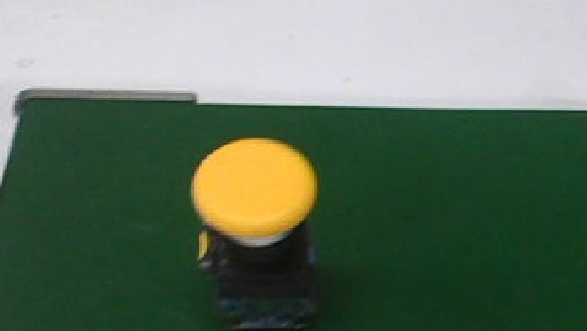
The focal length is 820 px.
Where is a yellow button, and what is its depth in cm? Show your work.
Pixel: (253, 186)
Opposite edges: (191, 189), (316, 189)
Span in the image = 316 - 191 = 125 px
Physical span: about 4.0 cm
Distance from the camera = focal length * physical span / span in the image = 820 * 4.0 / 125 = 26.2 cm
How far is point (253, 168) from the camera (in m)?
0.27
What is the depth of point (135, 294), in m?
0.32
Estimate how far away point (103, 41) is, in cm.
48.4
